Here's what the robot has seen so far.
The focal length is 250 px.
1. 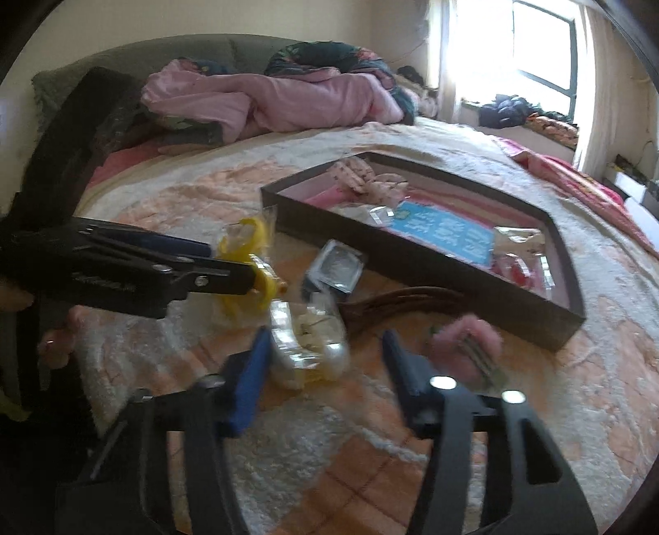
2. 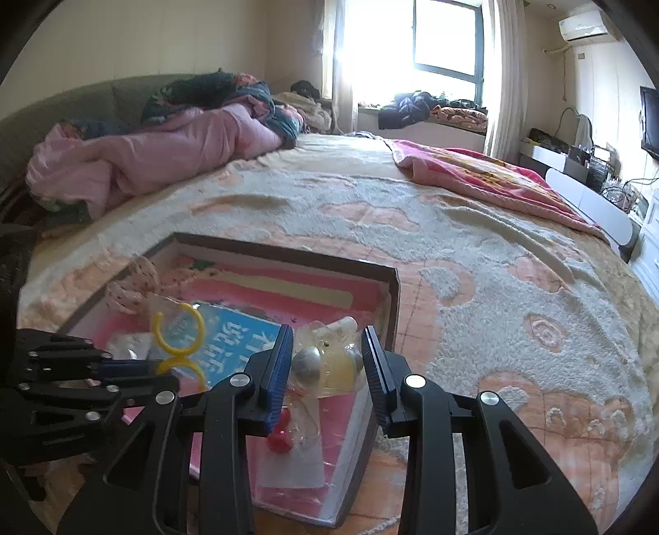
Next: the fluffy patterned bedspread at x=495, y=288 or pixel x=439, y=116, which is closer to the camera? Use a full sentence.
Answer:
Between the fluffy patterned bedspread at x=495, y=288 and pixel x=439, y=116, the one closer to the camera is the fluffy patterned bedspread at x=495, y=288.
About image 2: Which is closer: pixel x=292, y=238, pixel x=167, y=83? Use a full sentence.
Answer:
Pixel x=292, y=238 and pixel x=167, y=83 differ in depth, and the closer of them is pixel x=292, y=238.
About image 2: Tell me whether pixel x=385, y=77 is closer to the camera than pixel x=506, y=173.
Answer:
no
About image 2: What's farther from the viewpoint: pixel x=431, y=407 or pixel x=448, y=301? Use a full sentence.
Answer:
Given pixel x=431, y=407 and pixel x=448, y=301, the farther one from the lens is pixel x=448, y=301.
